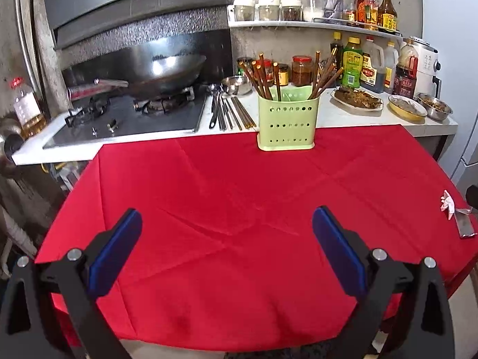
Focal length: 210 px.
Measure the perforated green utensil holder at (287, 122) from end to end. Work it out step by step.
Actual size ~ 15.6 cm
Edge pixels: (288, 86), (288, 150)
Apparent size = 150 - 86 = 64 px
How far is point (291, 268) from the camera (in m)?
0.269
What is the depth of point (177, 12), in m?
0.745
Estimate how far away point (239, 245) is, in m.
0.313
